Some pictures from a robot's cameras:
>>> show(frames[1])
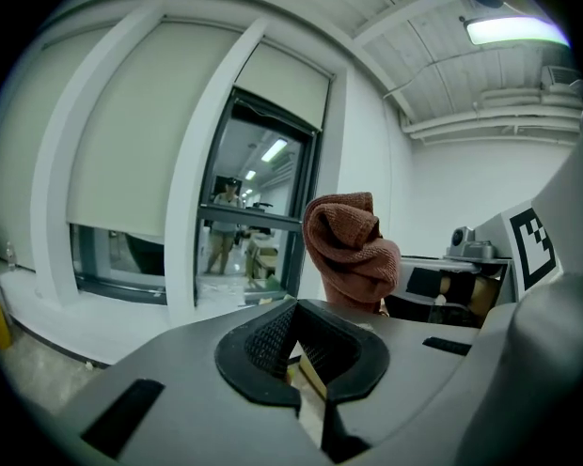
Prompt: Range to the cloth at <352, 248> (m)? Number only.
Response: 0.079

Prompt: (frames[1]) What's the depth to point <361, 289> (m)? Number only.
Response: 0.079

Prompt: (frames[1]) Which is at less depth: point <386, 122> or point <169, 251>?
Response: point <169, 251>

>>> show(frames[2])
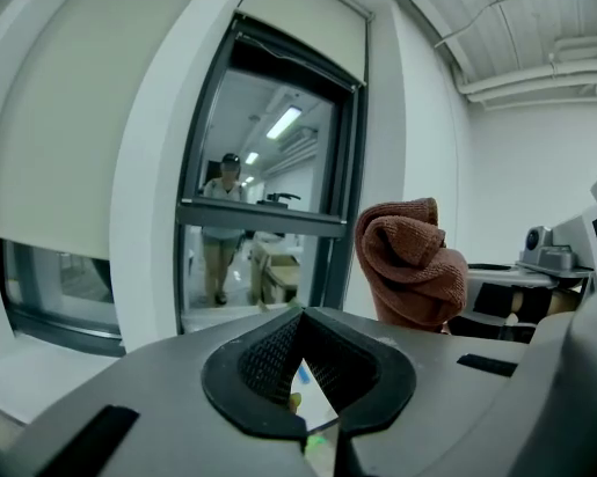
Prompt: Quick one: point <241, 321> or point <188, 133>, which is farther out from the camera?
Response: point <188, 133>

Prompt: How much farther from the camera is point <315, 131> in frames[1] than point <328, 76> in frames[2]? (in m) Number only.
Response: 0.336

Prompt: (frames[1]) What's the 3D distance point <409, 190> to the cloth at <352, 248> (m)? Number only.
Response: 2.091

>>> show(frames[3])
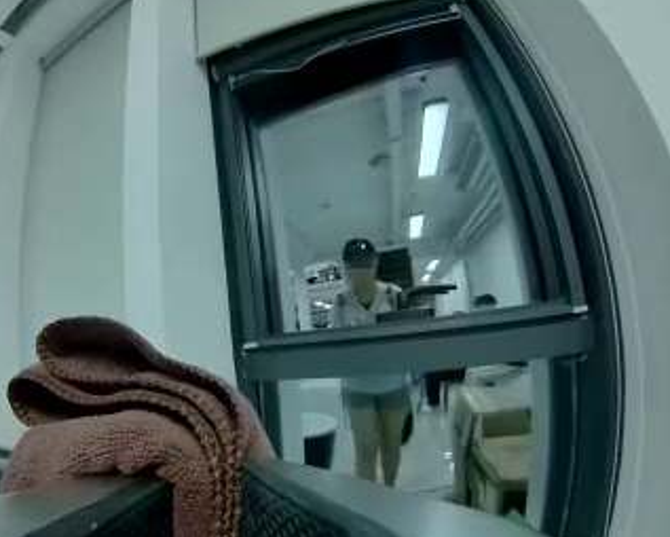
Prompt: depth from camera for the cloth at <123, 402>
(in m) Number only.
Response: 0.076

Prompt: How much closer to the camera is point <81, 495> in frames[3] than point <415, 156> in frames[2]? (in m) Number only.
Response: 0.592

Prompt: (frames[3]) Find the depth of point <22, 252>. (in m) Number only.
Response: 0.825

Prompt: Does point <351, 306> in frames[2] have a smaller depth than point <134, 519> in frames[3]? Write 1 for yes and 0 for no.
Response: 0

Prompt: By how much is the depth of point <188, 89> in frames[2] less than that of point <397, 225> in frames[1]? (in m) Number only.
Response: 1.051

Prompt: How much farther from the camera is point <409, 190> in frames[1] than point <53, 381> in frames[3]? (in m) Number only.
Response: 1.394

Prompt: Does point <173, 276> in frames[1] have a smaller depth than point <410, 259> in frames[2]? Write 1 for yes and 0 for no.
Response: 0

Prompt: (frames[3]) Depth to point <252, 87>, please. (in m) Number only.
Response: 0.871

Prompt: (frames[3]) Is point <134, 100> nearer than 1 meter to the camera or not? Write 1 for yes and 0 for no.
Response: 1

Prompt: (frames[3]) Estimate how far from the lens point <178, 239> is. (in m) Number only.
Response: 0.522

